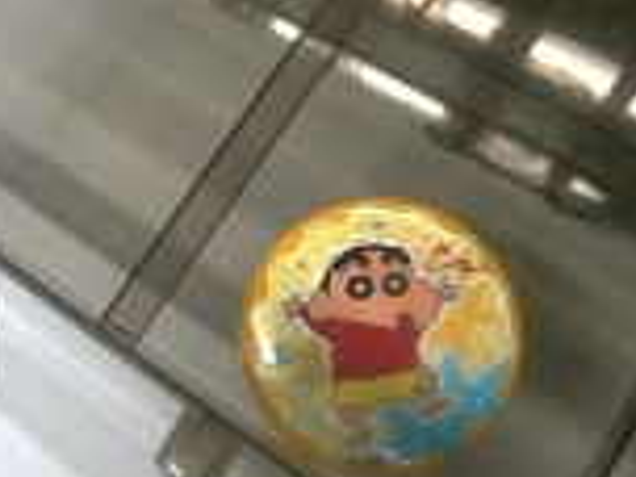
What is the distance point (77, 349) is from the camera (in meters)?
0.19

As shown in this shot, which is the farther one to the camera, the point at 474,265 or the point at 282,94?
the point at 282,94

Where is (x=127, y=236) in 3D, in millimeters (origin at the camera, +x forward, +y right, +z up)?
(194, -41, 1)

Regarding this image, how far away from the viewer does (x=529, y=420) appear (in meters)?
0.17

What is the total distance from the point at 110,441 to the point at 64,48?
9.3cm

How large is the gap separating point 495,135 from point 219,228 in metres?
0.06

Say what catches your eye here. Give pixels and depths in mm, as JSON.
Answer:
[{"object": "round yellow badge", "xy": [382, 332], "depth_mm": 143}]

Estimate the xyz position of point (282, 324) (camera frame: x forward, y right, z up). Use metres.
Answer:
(0.145, -0.006, -0.013)

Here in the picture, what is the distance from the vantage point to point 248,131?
0.20 meters

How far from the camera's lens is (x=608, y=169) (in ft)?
0.62

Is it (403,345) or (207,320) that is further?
(207,320)

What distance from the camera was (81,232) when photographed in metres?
0.20

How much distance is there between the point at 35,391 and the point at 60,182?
0.05 metres

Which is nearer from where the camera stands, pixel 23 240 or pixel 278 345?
pixel 278 345

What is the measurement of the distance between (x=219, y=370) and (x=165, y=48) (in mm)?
77

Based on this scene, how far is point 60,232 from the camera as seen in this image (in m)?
0.20

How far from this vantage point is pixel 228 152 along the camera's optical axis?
19.8 cm

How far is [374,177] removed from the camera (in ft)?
0.63
